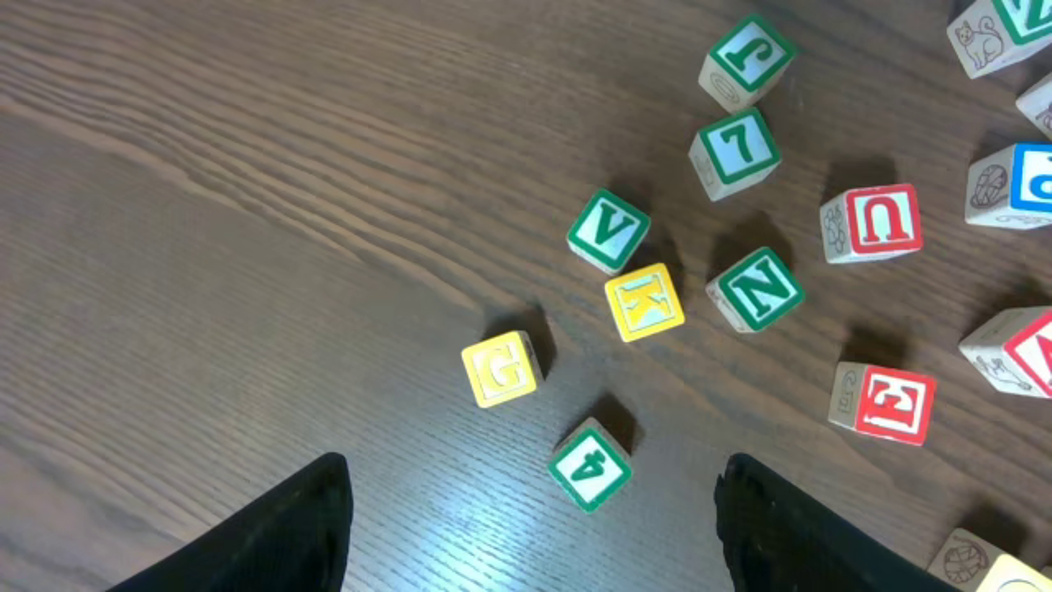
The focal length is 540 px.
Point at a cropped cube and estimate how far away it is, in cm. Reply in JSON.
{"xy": [735, 157], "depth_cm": 24.8}
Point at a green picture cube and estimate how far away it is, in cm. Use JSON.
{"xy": [612, 227], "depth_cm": 25.4}
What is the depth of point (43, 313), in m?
0.330
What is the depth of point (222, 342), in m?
0.311
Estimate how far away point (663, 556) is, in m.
0.268
